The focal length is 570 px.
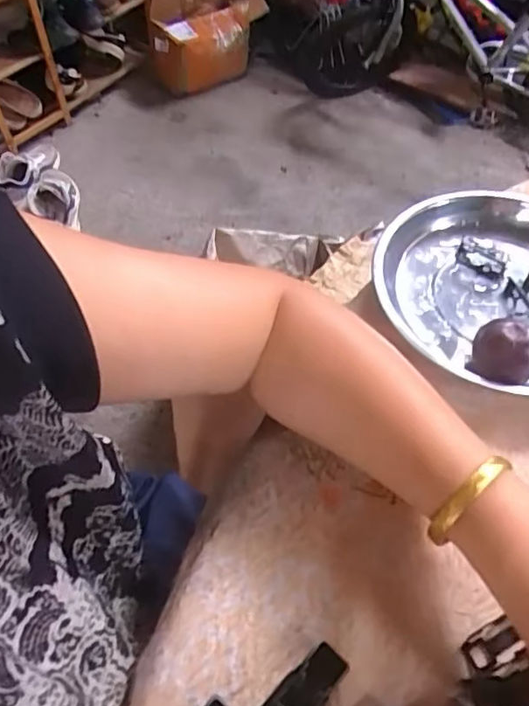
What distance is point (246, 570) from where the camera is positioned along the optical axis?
324mm

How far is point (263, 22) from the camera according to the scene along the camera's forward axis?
5.604 ft

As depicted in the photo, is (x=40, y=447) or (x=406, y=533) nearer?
(x=40, y=447)

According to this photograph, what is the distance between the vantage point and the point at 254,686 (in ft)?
0.972

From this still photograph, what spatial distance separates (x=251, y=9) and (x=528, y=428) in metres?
1.738

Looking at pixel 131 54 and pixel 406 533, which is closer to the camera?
pixel 406 533

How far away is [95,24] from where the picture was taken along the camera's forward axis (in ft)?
4.991

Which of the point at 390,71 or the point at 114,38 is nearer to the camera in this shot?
the point at 114,38

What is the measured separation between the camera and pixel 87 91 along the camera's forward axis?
167.6cm

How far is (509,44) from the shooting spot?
1654 millimetres

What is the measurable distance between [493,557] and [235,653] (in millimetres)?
140

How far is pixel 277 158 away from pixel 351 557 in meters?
1.488

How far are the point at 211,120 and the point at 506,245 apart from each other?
56.50 inches

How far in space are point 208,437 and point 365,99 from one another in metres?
1.441

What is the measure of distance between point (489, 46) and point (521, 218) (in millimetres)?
1608

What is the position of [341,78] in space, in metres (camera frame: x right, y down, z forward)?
(0.257, -0.918, 1.821)

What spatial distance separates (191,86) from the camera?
1.763 metres

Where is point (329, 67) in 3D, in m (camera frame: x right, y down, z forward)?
(0.211, -0.934, 1.783)

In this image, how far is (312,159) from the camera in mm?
1681

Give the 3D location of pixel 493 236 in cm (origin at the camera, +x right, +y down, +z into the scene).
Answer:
(18.7, -9.6, 45.3)

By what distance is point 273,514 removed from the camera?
33.9 cm

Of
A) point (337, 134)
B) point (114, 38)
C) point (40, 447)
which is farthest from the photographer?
point (337, 134)

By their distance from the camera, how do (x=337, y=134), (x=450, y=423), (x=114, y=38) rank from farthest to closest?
(x=337, y=134), (x=114, y=38), (x=450, y=423)
